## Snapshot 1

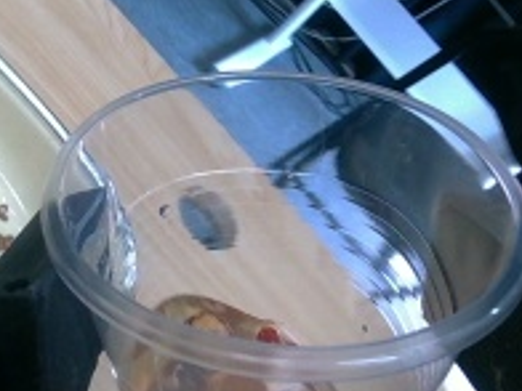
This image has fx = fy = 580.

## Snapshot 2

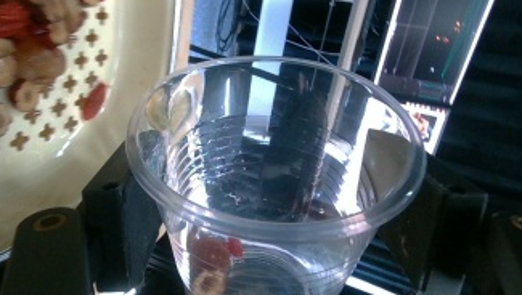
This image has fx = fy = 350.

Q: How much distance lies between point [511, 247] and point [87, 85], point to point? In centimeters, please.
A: 16
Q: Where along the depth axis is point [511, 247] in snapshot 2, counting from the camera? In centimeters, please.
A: 6
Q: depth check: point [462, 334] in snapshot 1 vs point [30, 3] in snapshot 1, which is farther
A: point [30, 3] in snapshot 1
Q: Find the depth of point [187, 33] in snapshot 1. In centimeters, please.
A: 163
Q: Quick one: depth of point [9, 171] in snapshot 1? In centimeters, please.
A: 19
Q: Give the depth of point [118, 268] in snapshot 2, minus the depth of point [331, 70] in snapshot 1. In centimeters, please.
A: -204
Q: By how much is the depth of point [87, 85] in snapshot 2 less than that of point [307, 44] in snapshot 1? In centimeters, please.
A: 195
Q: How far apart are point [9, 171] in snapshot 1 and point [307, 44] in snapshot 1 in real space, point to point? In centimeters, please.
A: 200
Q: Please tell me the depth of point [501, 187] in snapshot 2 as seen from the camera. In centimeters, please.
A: 214
